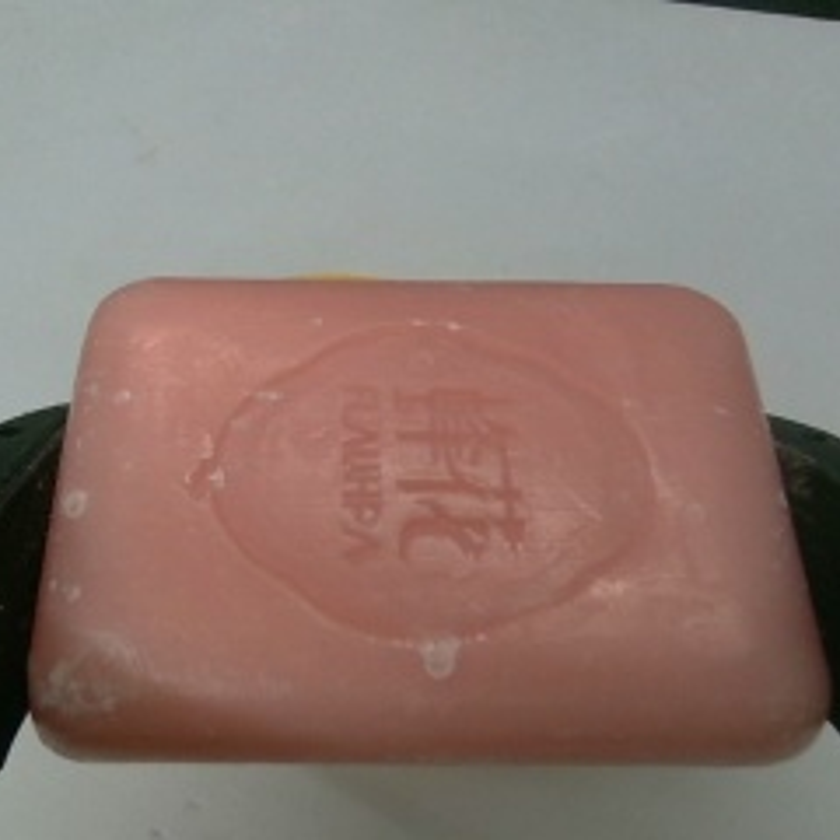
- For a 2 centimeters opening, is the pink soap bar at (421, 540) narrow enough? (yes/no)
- no
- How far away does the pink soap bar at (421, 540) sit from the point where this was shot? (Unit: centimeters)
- 7.2 centimeters
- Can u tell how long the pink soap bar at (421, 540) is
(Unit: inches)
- 2.9 inches
